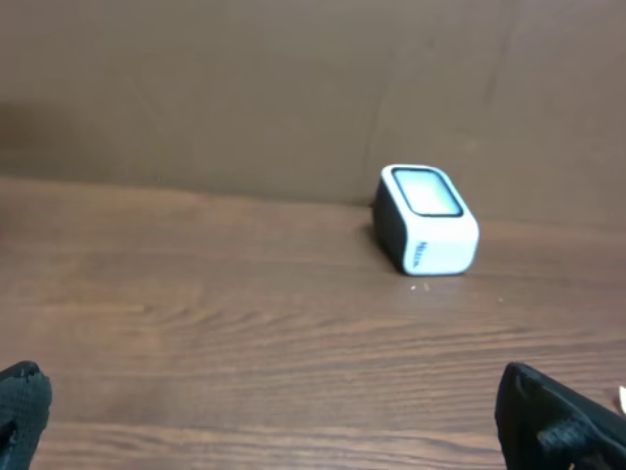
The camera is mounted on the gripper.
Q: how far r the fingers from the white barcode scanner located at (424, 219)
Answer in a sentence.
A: The gap between the jaw tips and the white barcode scanner located at (424, 219) is about 0.408 m.
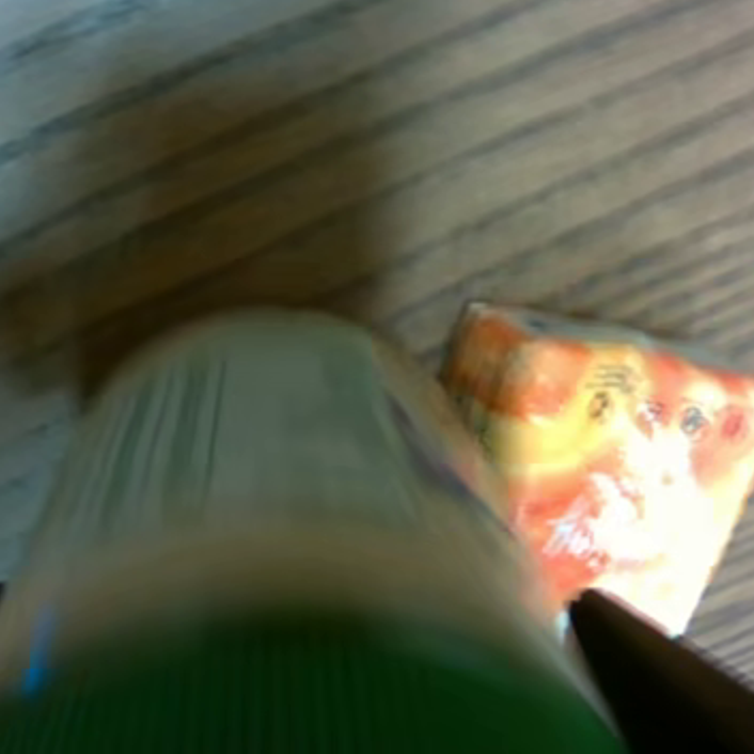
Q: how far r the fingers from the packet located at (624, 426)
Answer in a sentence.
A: The gap between the jaw tips and the packet located at (624, 426) is about 0.062 m.
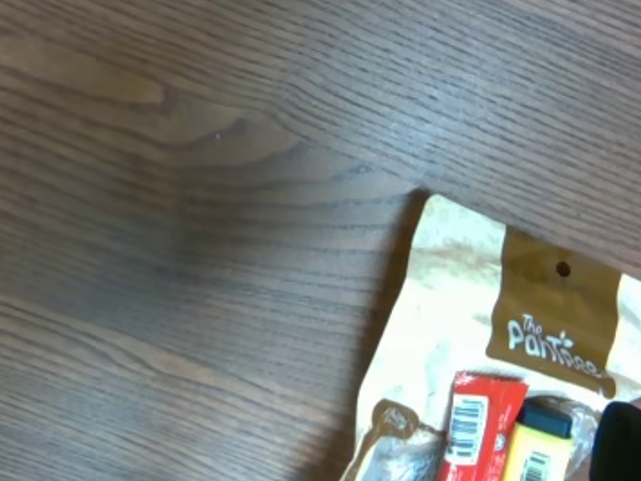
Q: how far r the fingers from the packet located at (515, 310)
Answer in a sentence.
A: The gap between the jaw tips and the packet located at (515, 310) is about 0.201 m.
